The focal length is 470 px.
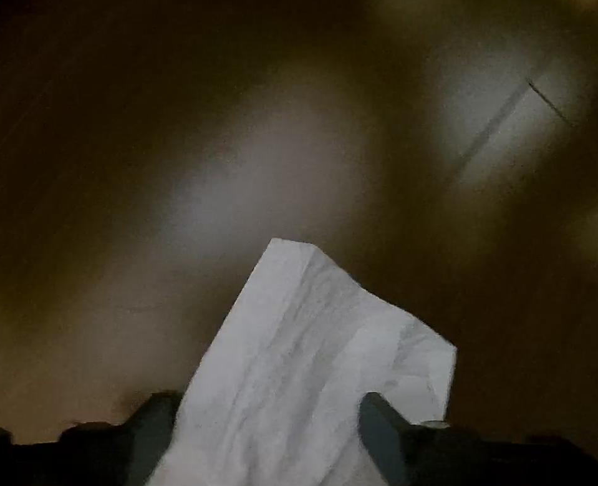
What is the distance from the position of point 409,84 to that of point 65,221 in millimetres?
159

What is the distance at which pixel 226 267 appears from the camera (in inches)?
6.89

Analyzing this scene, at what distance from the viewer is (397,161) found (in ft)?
0.616

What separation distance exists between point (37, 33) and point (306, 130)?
145 mm

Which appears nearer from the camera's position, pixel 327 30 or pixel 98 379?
pixel 98 379

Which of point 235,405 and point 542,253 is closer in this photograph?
point 235,405

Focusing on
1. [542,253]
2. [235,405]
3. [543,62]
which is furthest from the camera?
[543,62]

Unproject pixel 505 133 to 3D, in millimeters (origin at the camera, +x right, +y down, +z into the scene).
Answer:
(95, -51, 196)

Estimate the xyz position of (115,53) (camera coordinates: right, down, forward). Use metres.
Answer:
(-0.082, -0.089, 0.191)

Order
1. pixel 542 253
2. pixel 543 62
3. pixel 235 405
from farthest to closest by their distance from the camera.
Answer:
pixel 543 62 → pixel 542 253 → pixel 235 405

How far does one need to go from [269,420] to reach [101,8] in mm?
204

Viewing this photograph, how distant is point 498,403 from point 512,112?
0.131 metres

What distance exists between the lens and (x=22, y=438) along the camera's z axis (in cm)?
15.4

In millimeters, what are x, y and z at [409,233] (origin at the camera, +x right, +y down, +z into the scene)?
(44, -4, 181)

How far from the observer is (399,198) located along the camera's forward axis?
0.184 m

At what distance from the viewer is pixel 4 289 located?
0.545 feet

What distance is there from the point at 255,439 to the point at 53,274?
104mm

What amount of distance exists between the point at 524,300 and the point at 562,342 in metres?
0.027

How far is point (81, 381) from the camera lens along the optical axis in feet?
0.529

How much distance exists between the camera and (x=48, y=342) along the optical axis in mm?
163

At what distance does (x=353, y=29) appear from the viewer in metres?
0.202

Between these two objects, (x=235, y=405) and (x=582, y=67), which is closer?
(x=235, y=405)

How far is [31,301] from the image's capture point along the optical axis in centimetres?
16.6
